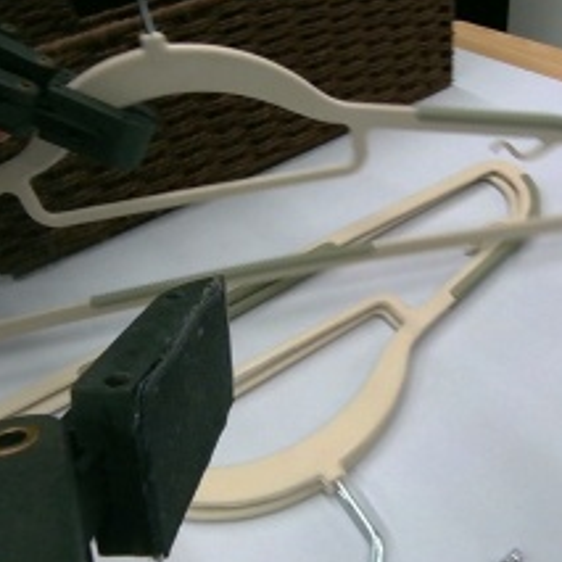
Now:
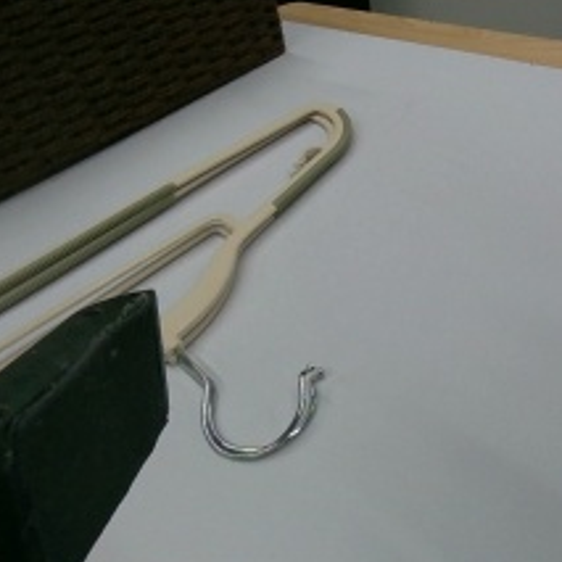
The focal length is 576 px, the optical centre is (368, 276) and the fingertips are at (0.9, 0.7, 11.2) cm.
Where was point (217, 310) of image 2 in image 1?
[383, 428]
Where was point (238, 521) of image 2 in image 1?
out of view
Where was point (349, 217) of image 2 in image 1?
[541, 325]
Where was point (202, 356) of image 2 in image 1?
[365, 491]
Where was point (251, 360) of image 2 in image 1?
[429, 513]
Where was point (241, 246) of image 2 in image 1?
[413, 344]
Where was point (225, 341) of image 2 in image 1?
[394, 476]
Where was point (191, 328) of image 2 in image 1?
[355, 452]
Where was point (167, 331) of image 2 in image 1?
[327, 452]
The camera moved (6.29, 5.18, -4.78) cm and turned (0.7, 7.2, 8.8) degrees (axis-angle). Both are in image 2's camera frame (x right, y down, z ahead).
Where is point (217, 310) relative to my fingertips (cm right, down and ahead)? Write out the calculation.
Same point in image 1: (383, 428)
Lens distortion: small
With the camera's turn undone = (383, 428) rotated by (-0.7, -7.2, -8.8) degrees = (334, 437)
Disparity in y = 437 - 310 = 127 px
Pixels from centre = 437 - 276 = 161 px
Depth = (focal length * move down - pixels from centre * move ahead) / disparity = (576 * 5.18 - 161 * (-4.78)) / 127 = (2983.68 - (-769.58)) / 127 = 3753.26 / 127 = 29.6 cm
Right of the camera = (x - centre x) * depth / focal length = (217 - 368) * 29.6 / 576 = -7.8 cm
Down from the camera = (y - centre y) * depth / focal length = (310 - 276) * 29.6 / 576 = 1.7 cm
Offset = (right, down, depth) - fingertips = (-7.8, 1.7, 29.6) - (0.9, 0.7, 11.2) = (-8.7, 1.0, 18.4) cm
Is that point where the fingertips would close? no
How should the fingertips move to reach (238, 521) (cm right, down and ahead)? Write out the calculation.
Same point in image 1: out of view, so can't triangulate
Depth by eye ≈ 20.9 cm
Right of the camera = (x - centre x) * depth / focal length = (238 - 368) * 20.9 / 576 = -4.7 cm
Down from the camera = (y - centre y) * depth / focal length = (521 - 276) * 20.9 / 576 = 8.9 cm
Offset = (right, down, depth) - fingertips = (-4.7, 8.9, 20.9) - (0.9, 0.7, 11.2) = (-5.6, 8.2, 9.7) cm
Is that point where the fingertips would close? no
